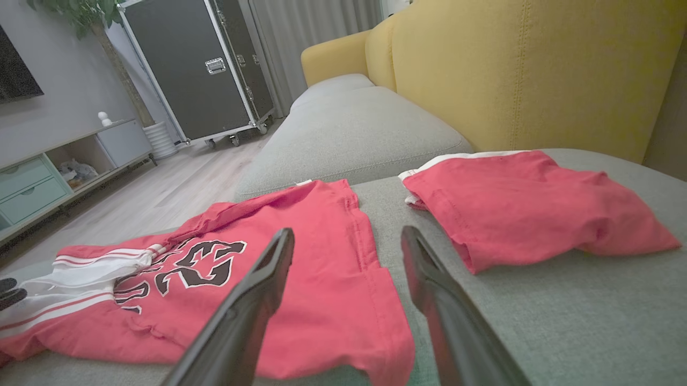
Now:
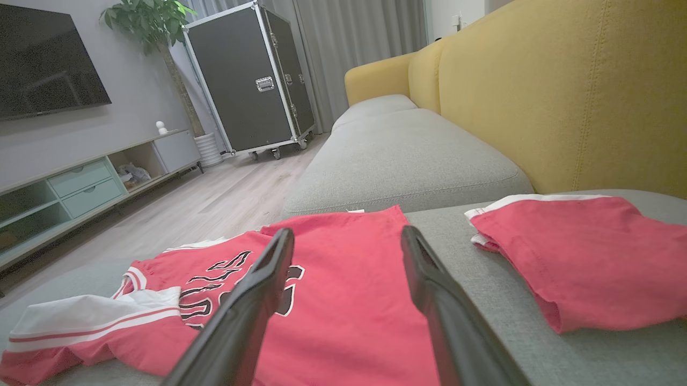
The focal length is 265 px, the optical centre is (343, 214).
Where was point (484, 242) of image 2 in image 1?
[414, 201]
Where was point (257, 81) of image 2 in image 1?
[207, 63]
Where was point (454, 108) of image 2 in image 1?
[408, 84]
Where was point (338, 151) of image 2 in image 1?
[292, 131]
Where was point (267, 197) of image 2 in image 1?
[227, 186]
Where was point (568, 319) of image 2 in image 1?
[477, 258]
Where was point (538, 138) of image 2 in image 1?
[478, 107]
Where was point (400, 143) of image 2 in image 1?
[353, 120]
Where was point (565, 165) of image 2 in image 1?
[503, 130]
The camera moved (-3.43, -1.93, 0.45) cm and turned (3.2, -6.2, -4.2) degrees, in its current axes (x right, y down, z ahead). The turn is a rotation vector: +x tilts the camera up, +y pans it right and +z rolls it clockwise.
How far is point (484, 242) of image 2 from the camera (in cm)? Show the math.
Match in image 1: (414, 201)
Lens distortion: small
With the camera's turn undone = (414, 201) rotated by (-3.2, 6.2, 4.2) degrees = (446, 222)
Parallax in x = 446 - 484 = -38 px
Pixels from centre = 446 - 343 = 103 px
Depth = (focal length · move right - pixels from centre · move ahead) / parallax = (265 · (-3.43) - 103 · 0.45) / (-38) = (-908.95 - 46.35) / (-38) = -955.3 / (-38) = 25.1 cm
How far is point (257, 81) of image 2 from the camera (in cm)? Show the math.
Match in image 1: (207, 63)
Lens distortion: small
With the camera's turn undone = (207, 63) rotated by (-3.2, 6.2, 4.2) degrees = (255, 80)
Parallax in x = 255 - 257 = -2 px, too small to triangulate
Depth by eye ≈ 237.0 cm
